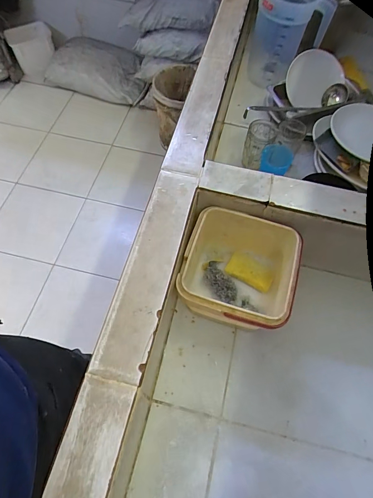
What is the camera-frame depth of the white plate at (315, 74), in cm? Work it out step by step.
Edges: (285, 78), (345, 78)
Actual size parallel to the image plane ≈ 18.3 cm
Size in pixels = 345 − 285 = 60 px
Focal length ≈ 320 px
Depth = focal length × actual size / size in pixels = 320 × 18.3 / 60 = 97.6 cm
